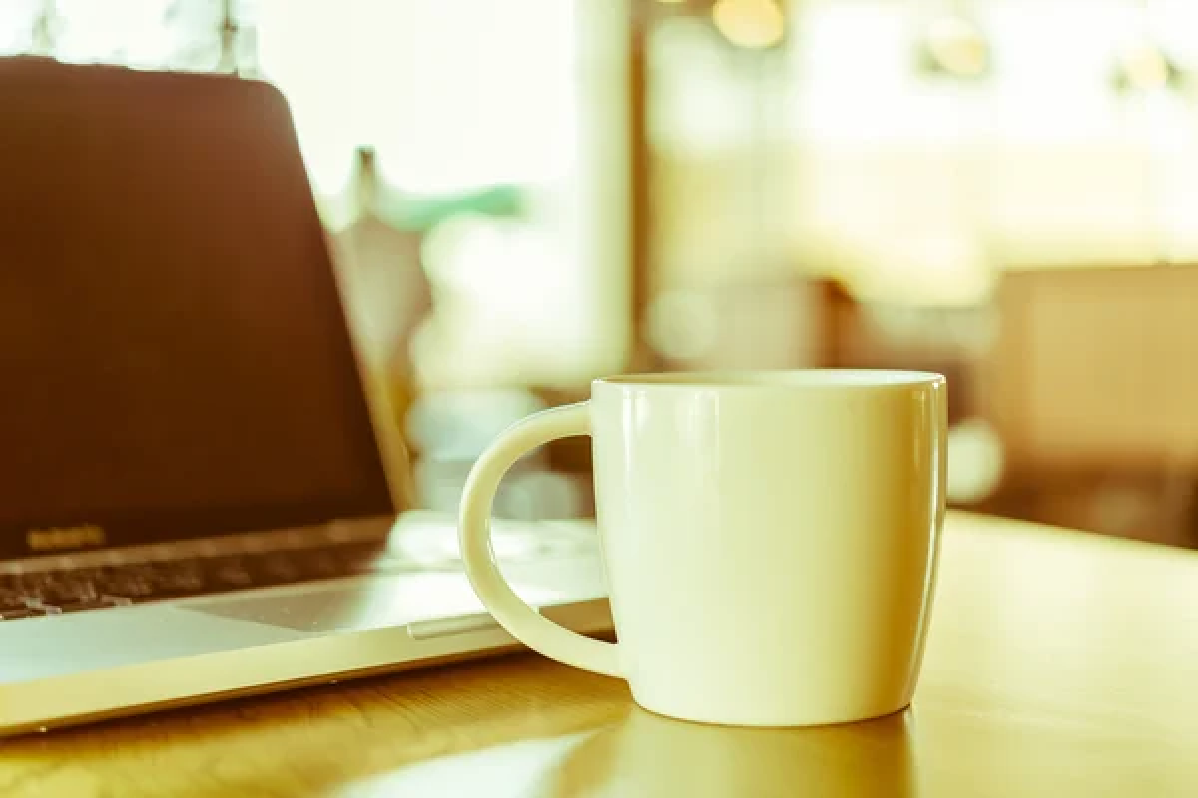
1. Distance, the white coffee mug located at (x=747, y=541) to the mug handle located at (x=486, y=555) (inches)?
2.8
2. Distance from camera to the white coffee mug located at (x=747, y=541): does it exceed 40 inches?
Nope.
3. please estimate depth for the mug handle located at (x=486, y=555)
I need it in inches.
19.0
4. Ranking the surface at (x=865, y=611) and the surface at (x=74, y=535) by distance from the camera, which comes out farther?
surface at (x=74, y=535)
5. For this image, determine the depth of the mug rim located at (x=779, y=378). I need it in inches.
20.3
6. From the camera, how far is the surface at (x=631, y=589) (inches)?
18.5
